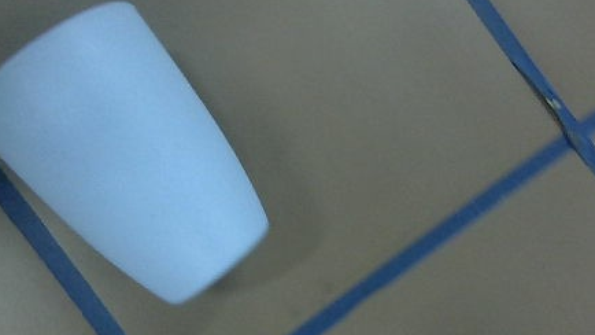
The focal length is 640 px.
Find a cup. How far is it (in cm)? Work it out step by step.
Position in the image: (92, 116)
Opposite edges: (34, 41), (213, 281)
Apparent size = √((213 - 34)² + (281 - 41)²) = 299 px
Real size ≈ 10.6 cm
Distance = focal length × real size / apparent size = 640 × 10.6 / 299 = 22.7 cm
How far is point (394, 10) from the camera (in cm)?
31.6
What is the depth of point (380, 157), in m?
0.310
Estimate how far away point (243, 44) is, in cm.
30.5
